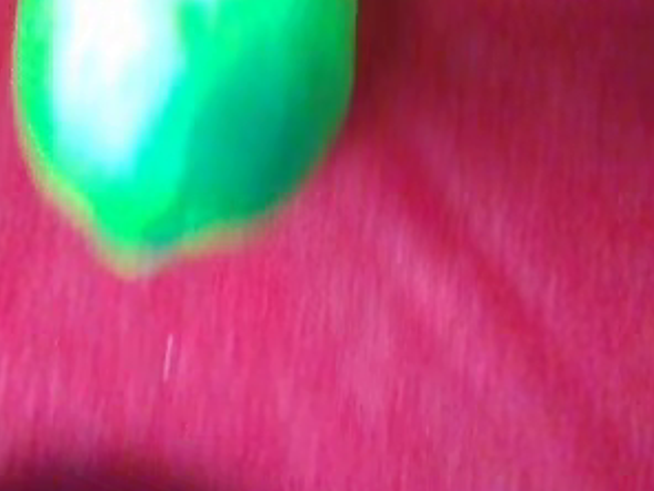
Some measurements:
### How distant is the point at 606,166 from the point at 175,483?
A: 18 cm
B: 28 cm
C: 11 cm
C

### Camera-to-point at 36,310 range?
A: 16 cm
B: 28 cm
B

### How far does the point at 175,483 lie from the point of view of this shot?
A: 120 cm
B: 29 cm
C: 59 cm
B

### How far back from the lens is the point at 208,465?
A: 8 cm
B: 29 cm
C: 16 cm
B

